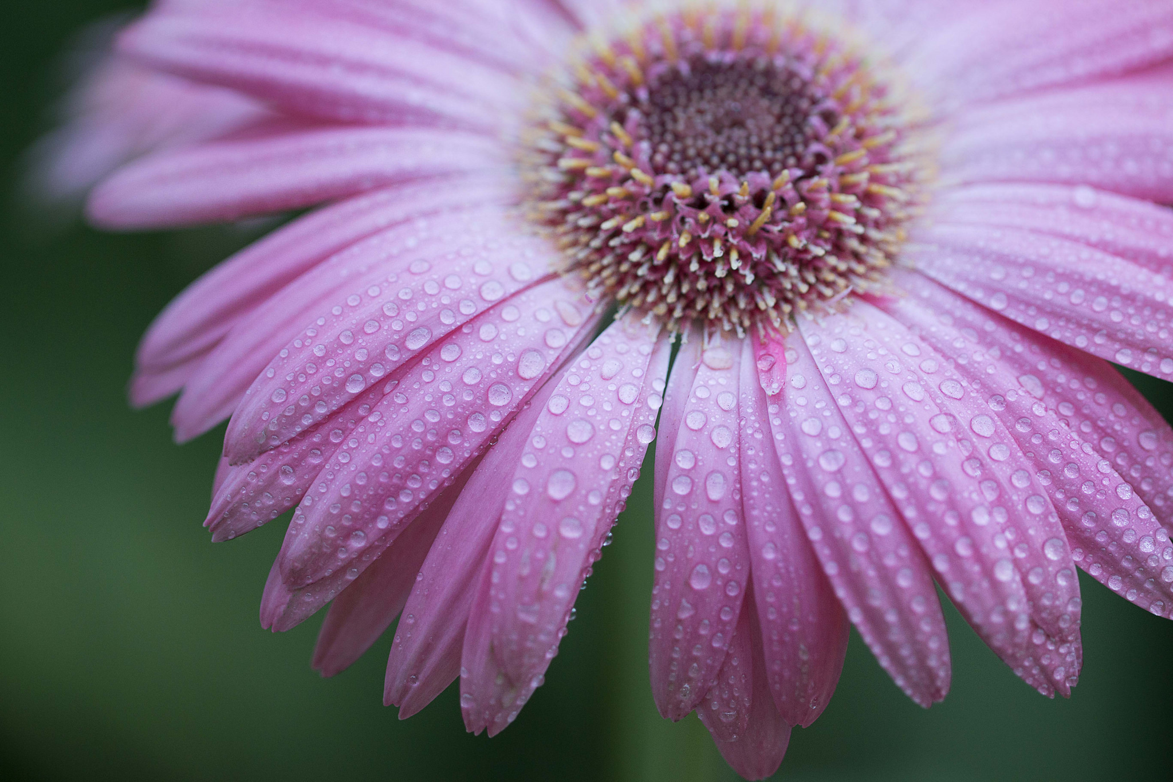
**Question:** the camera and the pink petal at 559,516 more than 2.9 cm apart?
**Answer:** Yes

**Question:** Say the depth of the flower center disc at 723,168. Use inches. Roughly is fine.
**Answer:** 4 in.

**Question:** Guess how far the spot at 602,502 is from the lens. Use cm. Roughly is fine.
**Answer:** About 7 cm.

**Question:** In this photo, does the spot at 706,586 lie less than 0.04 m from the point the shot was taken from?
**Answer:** No

